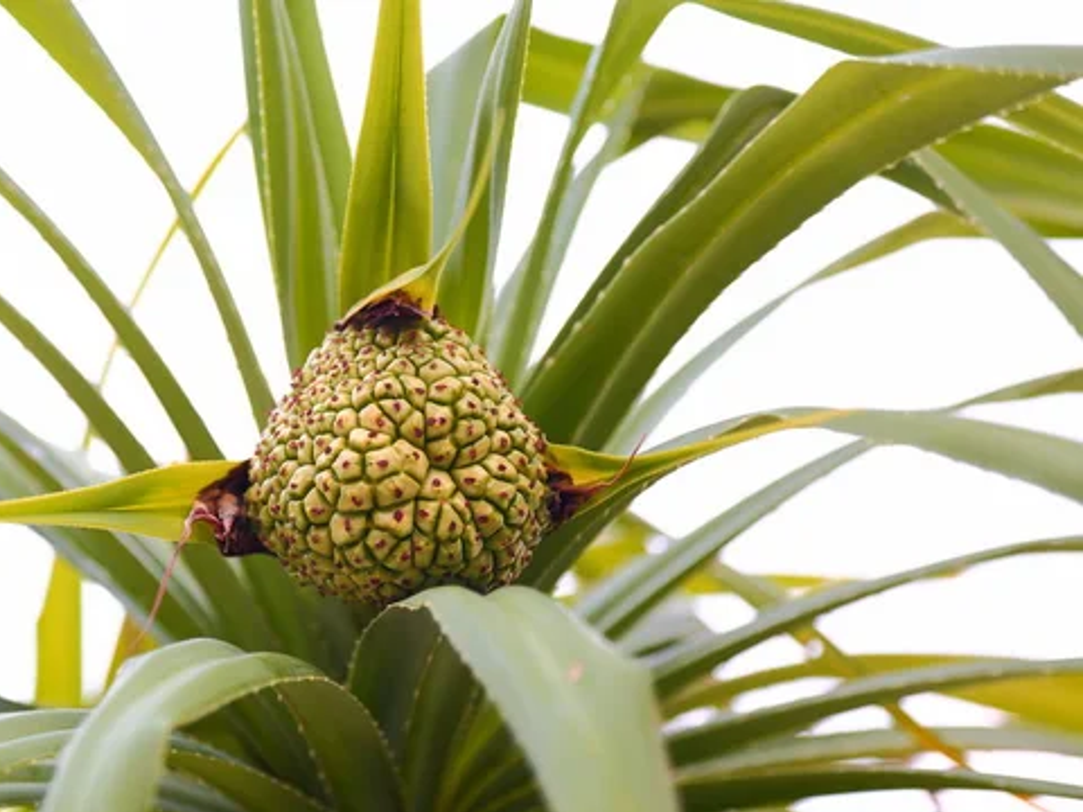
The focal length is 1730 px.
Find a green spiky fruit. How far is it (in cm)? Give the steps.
Position in the image: (400, 465)
Endpoints: (253, 456), (547, 477)
Apparent size = sqrt((547 - 253)^2 + (477 - 456)^2) = 295 px
True size ≈ 15.8 cm
Depth = focal length * true size / apparent size = 1730 * 15.8 / 295 = 92.7 cm
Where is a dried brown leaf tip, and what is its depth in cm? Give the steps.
Position in the image: (229, 513)
Endpoints: (222, 479), (238, 555)
Apparent size = sqrt((238 - 222)^2 + (555 - 479)^2) = 78 px
True size ≈ 4.3 cm
Depth = focal length * true size / apparent size = 1730 * 4.3 / 78 = 95.4 cm
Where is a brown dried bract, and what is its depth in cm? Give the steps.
Position in the image: (384, 312)
Endpoints: (337, 323), (420, 307)
Apparent size = sqrt((420 - 337)^2 + (323 - 307)^2) = 85 px
True size ≈ 4.8 cm
Depth = focal length * true size / apparent size = 1730 * 4.8 / 85 = 97.7 cm
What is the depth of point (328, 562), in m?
0.945
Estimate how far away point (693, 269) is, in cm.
104.8
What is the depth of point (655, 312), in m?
1.075
